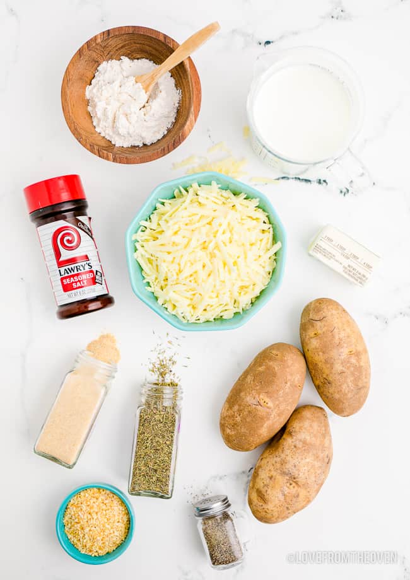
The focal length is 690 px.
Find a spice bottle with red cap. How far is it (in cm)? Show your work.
Pixel: (68, 245)
Endpoints: (50, 179), (87, 312)
Size in pixels = sqrt((87 - 50)**2 + (312 - 179)**2) = 138 px
Real size ~ 13.2 cm
Depth = focal length * real size / size in pixels = 690 * 13.2 / 138 = 66.0 cm
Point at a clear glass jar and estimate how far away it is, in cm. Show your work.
Pixel: (74, 410)
Endpoints: (52, 460), (97, 359)
Size in pixels = sqrt((97 - 52)**2 + (460 - 359)**2) = 111 px
Real size ~ 11.2 cm
Depth = focal length * real size / size in pixels = 690 * 11.2 / 111 = 69.6 cm
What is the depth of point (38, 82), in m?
0.719
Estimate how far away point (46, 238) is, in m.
0.664
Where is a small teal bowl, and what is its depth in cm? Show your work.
Pixel: (168, 194)
Endpoints: (147, 200), (265, 302)
Size in pixels = sqrt((265 - 147)**2 + (302 - 200)**2) = 156 px
Real size ~ 15.2 cm
Depth = focal length * real size / size in pixels = 690 * 15.2 / 156 = 67.2 cm
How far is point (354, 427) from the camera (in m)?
0.733
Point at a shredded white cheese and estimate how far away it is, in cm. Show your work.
Pixel: (206, 252)
Endpoints: (142, 268), (272, 236)
Size in pixels = sqrt((272 - 142)**2 + (268 - 236)**2) = 134 px
Real size ~ 12.8 cm
Depth = focal length * real size / size in pixels = 690 * 12.8 / 134 = 65.9 cm
